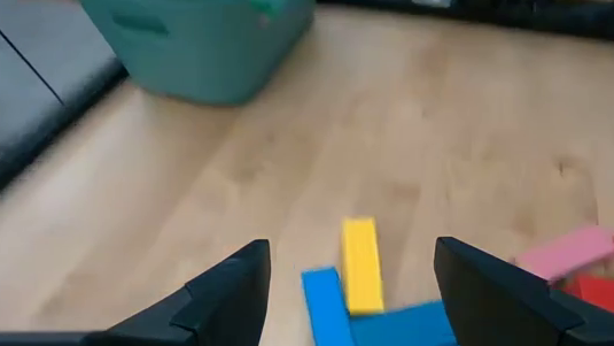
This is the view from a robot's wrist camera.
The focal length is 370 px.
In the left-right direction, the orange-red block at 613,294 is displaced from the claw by 14.7 cm to the right.
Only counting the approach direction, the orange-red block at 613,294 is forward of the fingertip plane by 7.0 cm.
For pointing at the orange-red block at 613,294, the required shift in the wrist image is down.
